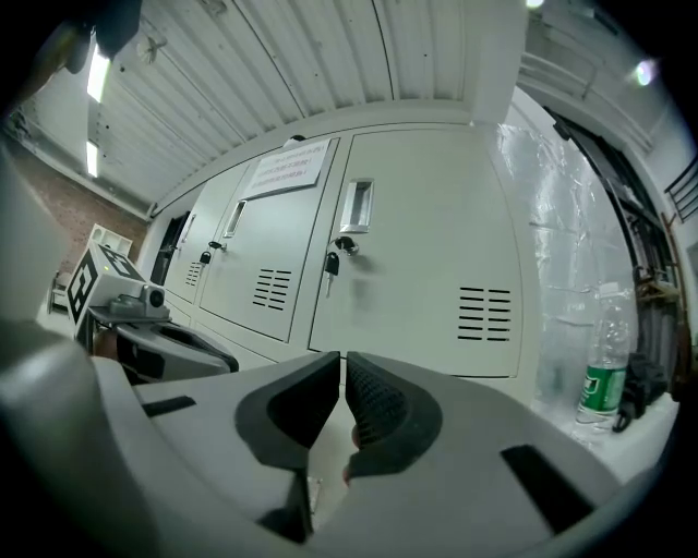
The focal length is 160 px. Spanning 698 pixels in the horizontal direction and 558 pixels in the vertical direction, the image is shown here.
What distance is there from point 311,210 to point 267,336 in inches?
8.28

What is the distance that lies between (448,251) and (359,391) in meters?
0.183

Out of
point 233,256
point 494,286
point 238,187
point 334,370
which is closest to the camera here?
point 334,370

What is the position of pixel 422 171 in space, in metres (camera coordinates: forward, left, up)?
(0.225, -0.122, 0.163)

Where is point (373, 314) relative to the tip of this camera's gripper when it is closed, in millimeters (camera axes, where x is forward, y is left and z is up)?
(84, -39, 5)

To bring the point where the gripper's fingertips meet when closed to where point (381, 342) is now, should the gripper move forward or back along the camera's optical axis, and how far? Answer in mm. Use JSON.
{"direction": "forward", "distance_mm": 73}

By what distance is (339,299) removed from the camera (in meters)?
0.208

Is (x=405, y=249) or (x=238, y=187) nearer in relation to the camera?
(x=405, y=249)

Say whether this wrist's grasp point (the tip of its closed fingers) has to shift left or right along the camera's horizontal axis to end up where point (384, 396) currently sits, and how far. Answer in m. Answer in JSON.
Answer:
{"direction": "right", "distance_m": 0.025}

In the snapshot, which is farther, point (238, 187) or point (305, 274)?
point (238, 187)

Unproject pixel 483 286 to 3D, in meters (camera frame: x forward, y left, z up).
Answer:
(0.161, -0.161, -0.014)

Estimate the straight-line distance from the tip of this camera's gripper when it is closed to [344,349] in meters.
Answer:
0.090

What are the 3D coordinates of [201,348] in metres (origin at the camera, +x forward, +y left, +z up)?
(0.116, 0.134, -0.069)

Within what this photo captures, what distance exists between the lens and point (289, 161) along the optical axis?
0.333m

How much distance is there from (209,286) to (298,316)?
24.4 cm

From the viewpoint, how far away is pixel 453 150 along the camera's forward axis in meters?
0.220

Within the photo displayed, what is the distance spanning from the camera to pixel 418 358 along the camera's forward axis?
16.3 centimetres

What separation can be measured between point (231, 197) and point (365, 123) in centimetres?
111.4

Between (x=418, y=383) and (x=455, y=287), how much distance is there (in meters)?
0.148

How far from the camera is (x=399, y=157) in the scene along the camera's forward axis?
0.245 meters

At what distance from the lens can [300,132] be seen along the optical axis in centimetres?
108.0

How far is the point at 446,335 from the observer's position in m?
0.160

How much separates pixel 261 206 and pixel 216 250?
0.150 m

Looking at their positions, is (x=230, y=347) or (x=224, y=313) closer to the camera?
(x=230, y=347)

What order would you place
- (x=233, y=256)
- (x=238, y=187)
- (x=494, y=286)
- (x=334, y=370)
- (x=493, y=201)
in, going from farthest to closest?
(x=238, y=187)
(x=233, y=256)
(x=493, y=201)
(x=494, y=286)
(x=334, y=370)

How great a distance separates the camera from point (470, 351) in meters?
0.147

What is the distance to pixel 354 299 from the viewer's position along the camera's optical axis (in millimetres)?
202
